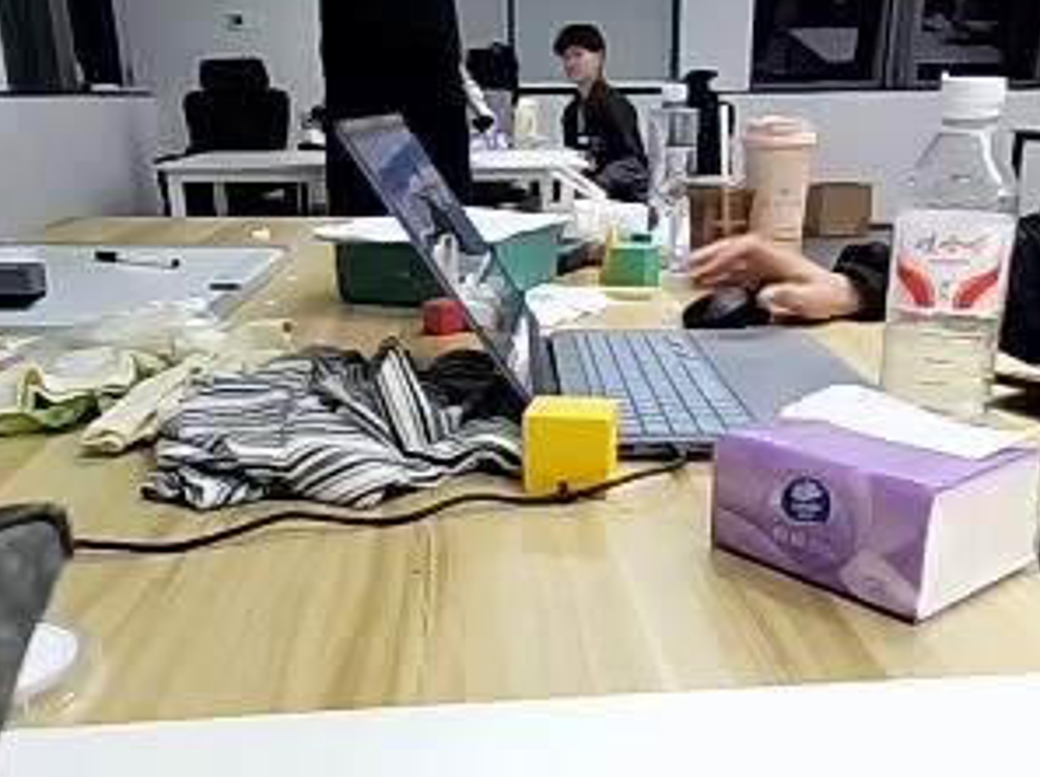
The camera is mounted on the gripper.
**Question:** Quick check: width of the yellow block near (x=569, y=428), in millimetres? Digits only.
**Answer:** 49

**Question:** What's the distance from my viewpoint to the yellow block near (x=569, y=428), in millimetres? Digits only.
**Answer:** 549

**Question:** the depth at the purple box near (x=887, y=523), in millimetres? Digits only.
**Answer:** 427

